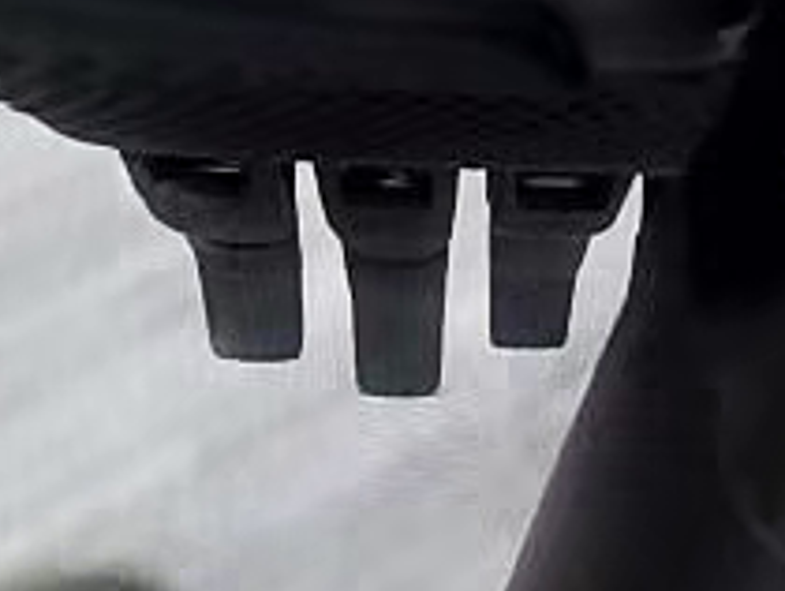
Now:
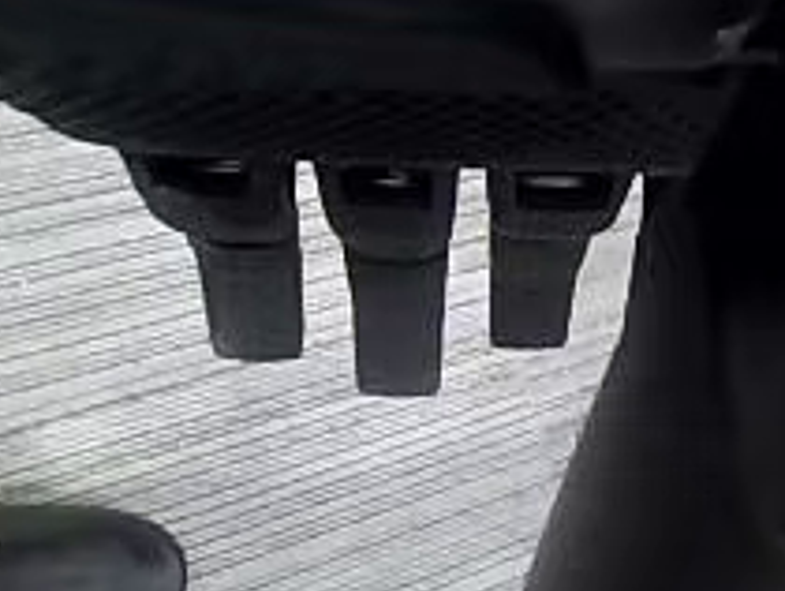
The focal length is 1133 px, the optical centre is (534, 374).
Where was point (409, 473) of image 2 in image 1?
[389, 476]
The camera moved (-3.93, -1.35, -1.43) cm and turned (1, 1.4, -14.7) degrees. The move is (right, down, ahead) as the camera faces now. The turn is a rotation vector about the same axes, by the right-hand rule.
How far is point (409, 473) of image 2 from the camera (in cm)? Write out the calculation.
Same point in image 1: (389, 476)
Lens distortion: small
Without the rotation = (389, 476) rotated by (-1, -1.4, 14.7) degrees = (337, 452)
Parallax in x = 337 - 409 = -72 px
Pixels from centre = 337 - 534 = -197 px
Depth = (focal length · move right - pixels from centre · move ahead) / parallax = (1133 · (-3.93) - (-197) · (-1.43)) / (-72) = (-4452.69 - 281.71) / (-72) = -4734.4 / (-72) = 65.8 cm
